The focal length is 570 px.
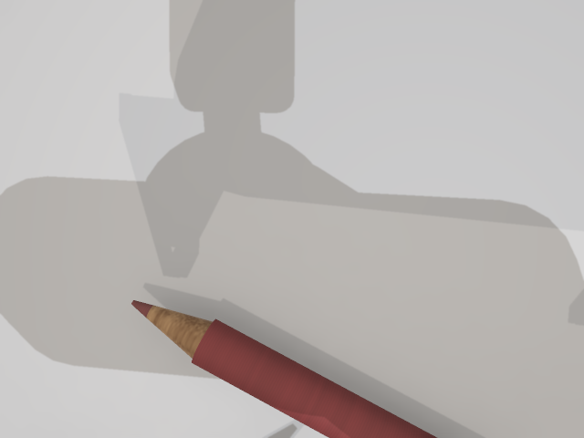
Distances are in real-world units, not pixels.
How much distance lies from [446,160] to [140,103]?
0.086 metres

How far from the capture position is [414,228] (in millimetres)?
155

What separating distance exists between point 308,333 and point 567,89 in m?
0.094

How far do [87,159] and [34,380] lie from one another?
0.069 metres

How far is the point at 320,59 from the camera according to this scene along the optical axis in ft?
0.509

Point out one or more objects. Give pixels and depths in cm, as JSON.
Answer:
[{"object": "marker", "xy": [277, 379], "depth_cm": 14.9}]

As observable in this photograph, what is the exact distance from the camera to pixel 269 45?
0.157 metres

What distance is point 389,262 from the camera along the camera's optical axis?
0.156 metres

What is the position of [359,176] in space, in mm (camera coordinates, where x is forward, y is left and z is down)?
(156, -18, -12)

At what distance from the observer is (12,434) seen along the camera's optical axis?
0.572 feet

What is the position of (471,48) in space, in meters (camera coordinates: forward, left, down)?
(0.150, -0.047, -0.045)

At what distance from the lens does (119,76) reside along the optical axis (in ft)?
0.533

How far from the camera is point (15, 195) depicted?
16.9cm

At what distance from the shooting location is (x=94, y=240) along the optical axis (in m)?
0.167

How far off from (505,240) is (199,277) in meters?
0.084
